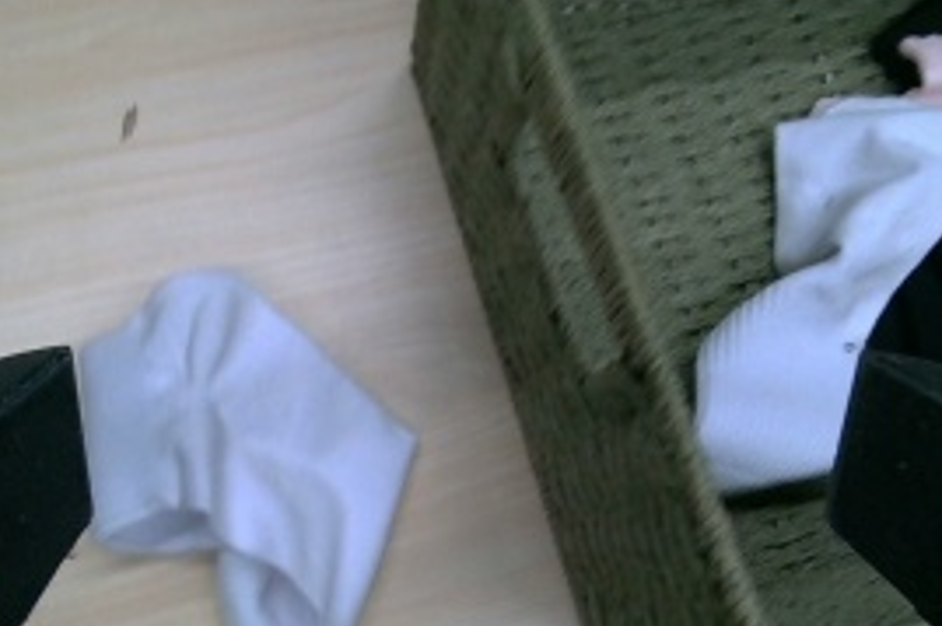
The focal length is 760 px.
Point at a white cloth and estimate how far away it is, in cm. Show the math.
Pixel: (250, 452)
Edge pixels: (86, 347), (377, 565)
Size in pixels = sqrt((377 - 86)^2 + (565 - 347)^2) = 364 px
Actual size ≈ 13.2 cm
Distance = focal length * actual size / size in pixels = 760 * 13.2 / 364 = 27.6 cm
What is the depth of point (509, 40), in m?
0.221
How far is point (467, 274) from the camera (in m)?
0.314
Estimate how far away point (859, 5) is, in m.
0.359
